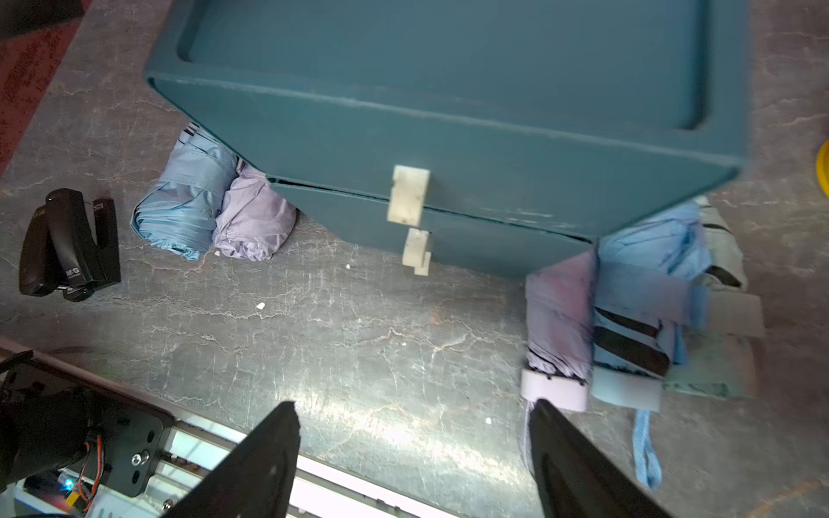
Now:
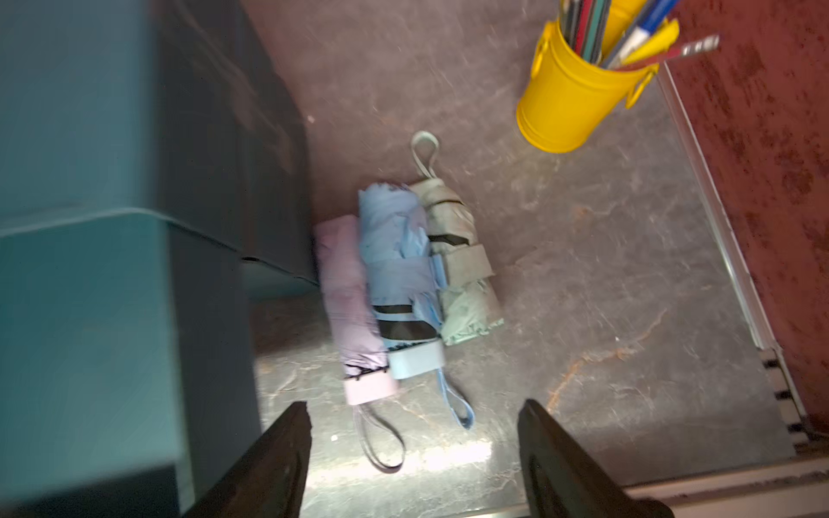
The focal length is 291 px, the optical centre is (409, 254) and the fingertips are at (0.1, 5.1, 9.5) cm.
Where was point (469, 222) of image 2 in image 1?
[742, 263]
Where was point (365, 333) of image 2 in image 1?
[574, 334]
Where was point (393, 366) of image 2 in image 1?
[596, 383]
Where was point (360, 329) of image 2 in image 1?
[569, 327]
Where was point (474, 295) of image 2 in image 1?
[731, 351]
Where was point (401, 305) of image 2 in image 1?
[646, 326]
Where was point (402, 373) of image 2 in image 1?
[609, 397]
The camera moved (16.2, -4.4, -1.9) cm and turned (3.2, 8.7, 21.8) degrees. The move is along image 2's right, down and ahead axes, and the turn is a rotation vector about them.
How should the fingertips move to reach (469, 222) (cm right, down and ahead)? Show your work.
In image 1: (742, 263)
Lens distortion: small
Corrected for the turn = (742, 263) rotated by (-3.2, -8.7, -21.8) degrees = (639, 177)
Disparity in x = 639 − 469 = 170 px
Pixels from centre = 639 − 409 = 230 px
Depth = (focal length × move right − pixels from centre × move ahead) ÷ disparity = (291 × 16.2 − 230 × (-1.9)) ÷ 170 = (4714.2 − (-437)) ÷ 170 = 5151.2 ÷ 170 = 30.3 cm
Right of the camera ≈ 6.3 cm
Down from the camera ≈ -3.1 cm
Offset = (right, down, depth) − fingertips = (6.3, -3.1, 30.3) − (0.1, 5.1, 9.5) = (6.2, -8.2, 20.8) cm
Would the fingertips close on that exact spot? no
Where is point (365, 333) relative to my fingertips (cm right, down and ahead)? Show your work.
In image 1: (574, 334)
Lens distortion: small
Corrected for the turn = (574, 334) rotated by (-3.2, -8.7, -21.8) degrees = (541, 289)
Disparity in x = 541 − 365 = 176 px
Pixels from centre = 541 − 409 = 132 px
Depth = (focal length × move right − pixels from centre × move ahead) ÷ disparity = (291 × 16.2 − 132 × (-1.9)) ÷ 176 = (4714.2 − (-250.8)) ÷ 176 = 4965 ÷ 176 = 28.2 cm
Right of the camera ≈ -4.3 cm
Down from the camera ≈ 7.2 cm
Offset = (right, down, depth) − fingertips = (-4.3, 7.2, 28.2) − (0.1, 5.1, 9.5) = (-4.4, 2.1, 18.7) cm
Would the fingertips close on that exact spot? no
